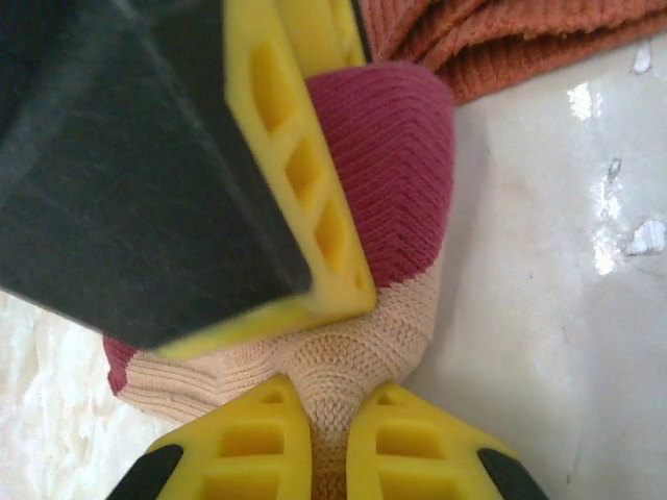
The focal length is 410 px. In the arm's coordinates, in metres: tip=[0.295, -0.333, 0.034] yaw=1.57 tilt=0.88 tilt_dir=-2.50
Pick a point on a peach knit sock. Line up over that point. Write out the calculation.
Peach knit sock: pixel (360, 344)
Spot straight below the gripper: (377, 393)
Offset right in the picture ~ 0.015 m (measured parallel to the ground, though from here the point appears left of the landing spot)
Offset up in the picture ~ 0.013 m
Picture right, in the arm's axes = (cos(yaw), sin(yaw)) = (cos(1.57), sin(1.57)) = (0.001, 1.000)
Picture up, in the arm's axes = (-sin(yaw), cos(yaw)) = (-1.000, 0.001)
Move = offset right * picture right + offset up * picture up = 0.015 * (0.001, 1.000) + 0.013 * (-1.000, 0.001) = (-0.013, 0.015) m
Target = tip + move = (0.295, -0.333) + (-0.013, 0.015) = (0.282, -0.318) m
Distance to move = sqrt((-0.013)**2 + 0.015**2) = 0.01985 m
Lined up to begin with (within 0.02 m)? 0.01985 < 0.02, so yes
